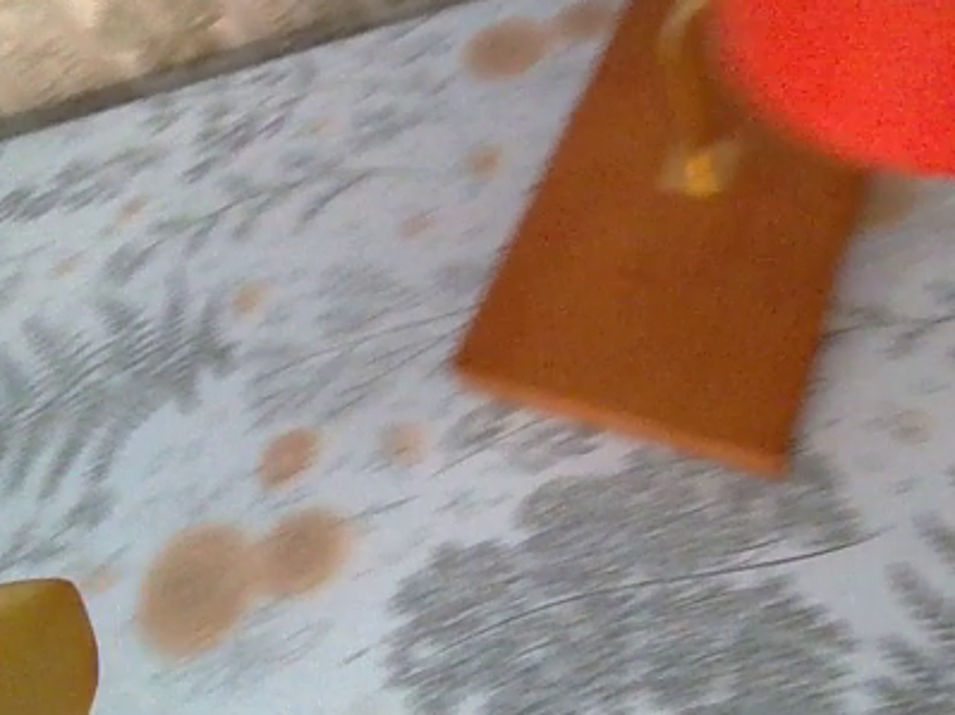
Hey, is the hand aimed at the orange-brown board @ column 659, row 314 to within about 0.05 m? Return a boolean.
false
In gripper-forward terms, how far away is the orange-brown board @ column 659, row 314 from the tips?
0.219 m
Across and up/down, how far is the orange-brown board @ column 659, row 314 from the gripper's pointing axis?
right by 0.040 m and down by 0.082 m
